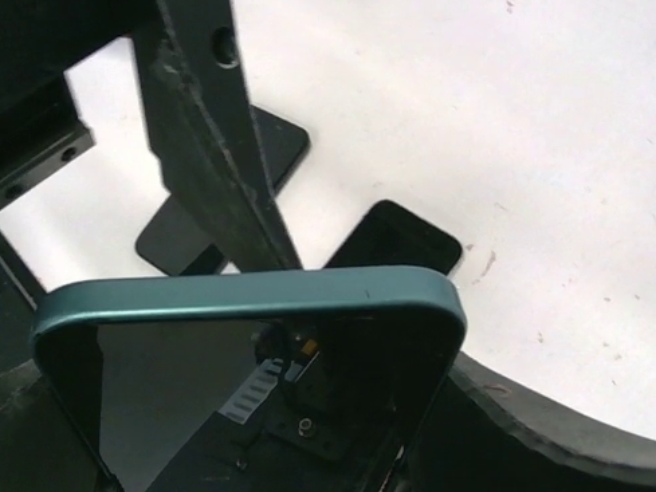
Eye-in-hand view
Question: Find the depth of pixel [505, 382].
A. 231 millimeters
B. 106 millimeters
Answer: B

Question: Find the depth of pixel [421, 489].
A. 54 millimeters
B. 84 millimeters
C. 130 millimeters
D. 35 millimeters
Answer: C

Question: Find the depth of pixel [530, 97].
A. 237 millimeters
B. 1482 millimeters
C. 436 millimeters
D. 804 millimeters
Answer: C

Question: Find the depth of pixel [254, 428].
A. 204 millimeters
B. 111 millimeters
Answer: B

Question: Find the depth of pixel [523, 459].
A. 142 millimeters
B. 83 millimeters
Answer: B

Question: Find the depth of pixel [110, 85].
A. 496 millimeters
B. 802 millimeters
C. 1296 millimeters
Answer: A

